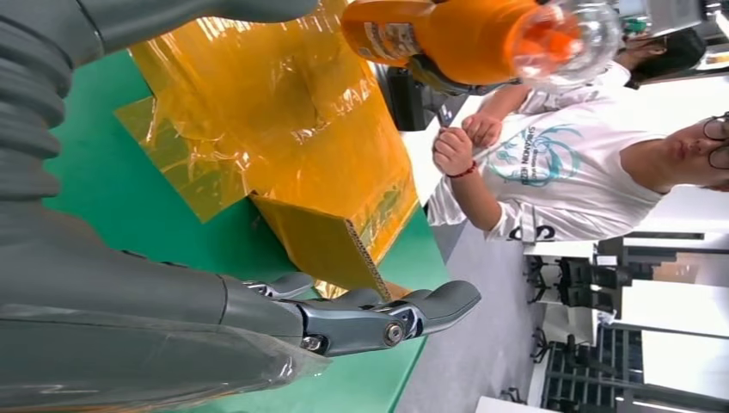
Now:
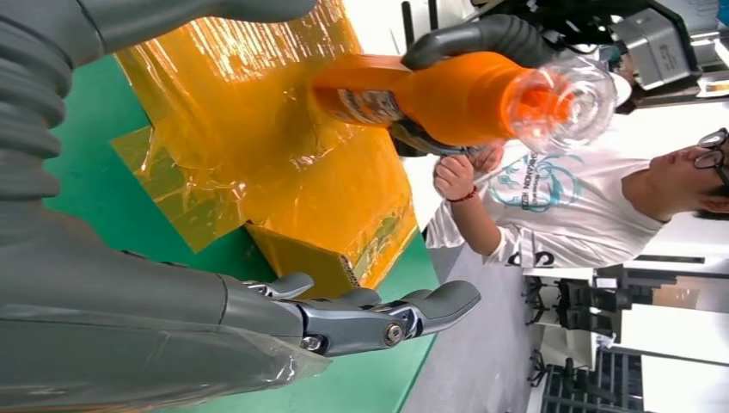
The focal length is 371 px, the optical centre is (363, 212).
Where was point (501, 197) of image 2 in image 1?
[500, 172]
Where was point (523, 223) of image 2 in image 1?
[524, 197]
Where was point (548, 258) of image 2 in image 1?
[548, 232]
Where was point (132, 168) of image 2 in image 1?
[137, 138]
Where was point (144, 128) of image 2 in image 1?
[147, 98]
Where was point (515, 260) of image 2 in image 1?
[516, 234]
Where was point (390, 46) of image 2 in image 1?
hidden
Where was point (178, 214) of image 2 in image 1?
[184, 184]
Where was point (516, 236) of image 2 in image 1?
[516, 210]
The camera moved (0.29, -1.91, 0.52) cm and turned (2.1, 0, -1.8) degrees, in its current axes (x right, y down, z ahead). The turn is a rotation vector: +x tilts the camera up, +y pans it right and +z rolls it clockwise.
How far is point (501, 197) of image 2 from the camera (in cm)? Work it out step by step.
Match in image 1: (500, 172)
Lens distortion: small
Without the rotation = (500, 172) rotated by (-2.1, 0, 1.8) degrees = (501, 190)
Shift in y = 190 − 197 = -7 px, too small to triangulate
Depth ≈ 106.8 cm
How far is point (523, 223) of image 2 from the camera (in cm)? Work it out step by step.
Match in image 1: (524, 197)
Lens distortion: small
Without the rotation = (524, 197) rotated by (-2.1, 0, 1.8) degrees = (524, 216)
Shift in y = 216 − 223 = -7 px, too small to triangulate
Depth ≈ 103.0 cm
